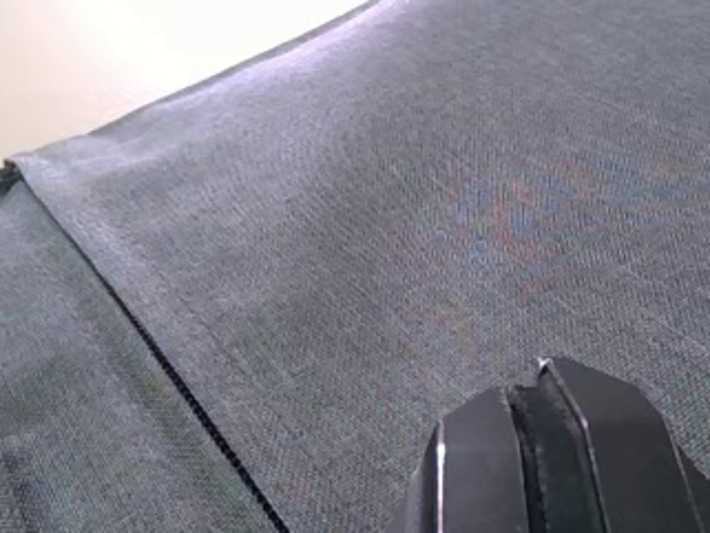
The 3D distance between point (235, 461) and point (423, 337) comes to 1.3 in.
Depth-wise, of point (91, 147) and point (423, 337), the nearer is point (423, 337).
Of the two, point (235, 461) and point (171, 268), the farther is point (171, 268).
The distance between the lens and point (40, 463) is 4.9 in.
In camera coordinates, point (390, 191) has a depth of 6.3 in.
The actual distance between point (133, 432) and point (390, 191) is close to 2.5 in.
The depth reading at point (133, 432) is 4.9 in.
